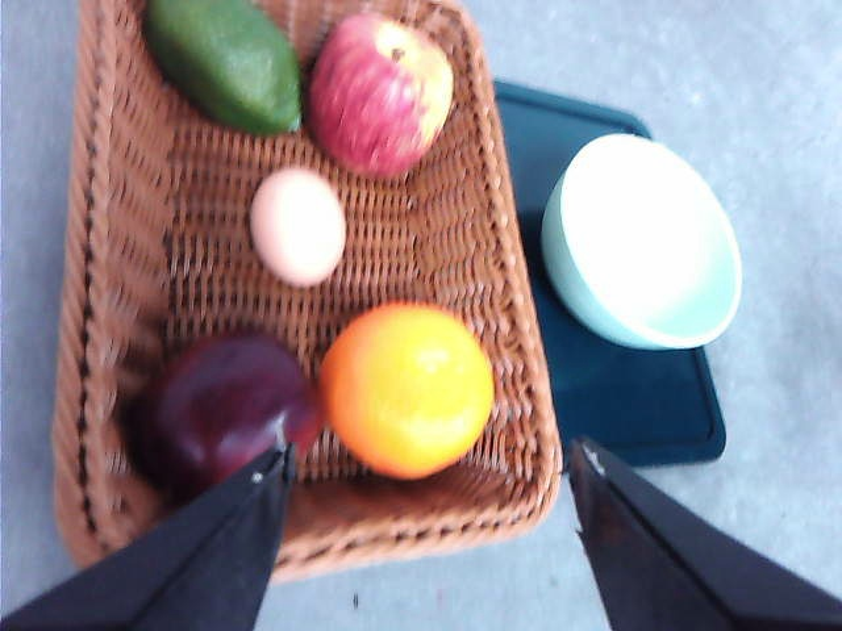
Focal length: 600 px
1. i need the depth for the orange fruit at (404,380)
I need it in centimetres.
24.3 centimetres from the camera.
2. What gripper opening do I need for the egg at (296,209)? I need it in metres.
0.043 metres or so.
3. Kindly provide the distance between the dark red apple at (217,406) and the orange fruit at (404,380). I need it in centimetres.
7.2 centimetres or so.
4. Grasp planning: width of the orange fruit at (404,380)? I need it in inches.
Probably around 2.8 inches.
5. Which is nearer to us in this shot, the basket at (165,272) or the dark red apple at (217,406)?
The dark red apple is the nearer one.
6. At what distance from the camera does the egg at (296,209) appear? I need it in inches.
Depth: 10.7 inches.
